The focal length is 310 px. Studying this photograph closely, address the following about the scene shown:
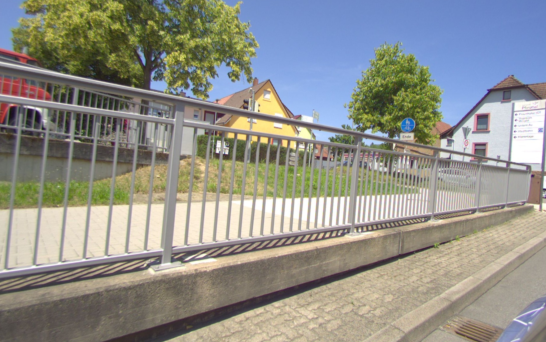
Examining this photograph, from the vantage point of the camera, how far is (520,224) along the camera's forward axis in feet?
24.9

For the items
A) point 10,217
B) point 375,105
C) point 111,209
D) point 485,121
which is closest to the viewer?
point 10,217

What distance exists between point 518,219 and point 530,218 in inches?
25.9

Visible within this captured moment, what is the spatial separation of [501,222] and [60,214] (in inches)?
368

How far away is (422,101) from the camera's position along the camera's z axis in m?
16.8

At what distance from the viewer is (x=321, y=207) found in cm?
640

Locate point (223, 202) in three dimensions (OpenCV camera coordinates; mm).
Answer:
(-1043, 638, 6490)

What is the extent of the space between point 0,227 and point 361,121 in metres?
17.7

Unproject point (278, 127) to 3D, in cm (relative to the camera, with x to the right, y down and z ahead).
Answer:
(67, -492, 3602)

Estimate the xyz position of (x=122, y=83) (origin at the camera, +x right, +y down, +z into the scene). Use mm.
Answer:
(-1030, -577, 2110)

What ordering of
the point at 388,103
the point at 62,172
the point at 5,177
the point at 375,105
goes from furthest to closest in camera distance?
the point at 375,105 > the point at 388,103 > the point at 62,172 > the point at 5,177

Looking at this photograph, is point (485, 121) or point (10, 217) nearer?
point (10, 217)

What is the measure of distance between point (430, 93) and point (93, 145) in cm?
1968

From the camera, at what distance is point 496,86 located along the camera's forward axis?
29427mm

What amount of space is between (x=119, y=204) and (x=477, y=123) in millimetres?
34750

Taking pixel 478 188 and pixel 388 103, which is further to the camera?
pixel 388 103

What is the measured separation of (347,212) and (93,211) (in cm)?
433

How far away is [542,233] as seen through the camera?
22.0 feet

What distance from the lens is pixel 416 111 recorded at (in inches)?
656

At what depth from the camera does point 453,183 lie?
606 cm

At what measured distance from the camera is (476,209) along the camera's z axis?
715 cm

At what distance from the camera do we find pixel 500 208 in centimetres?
827

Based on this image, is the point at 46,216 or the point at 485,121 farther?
the point at 485,121
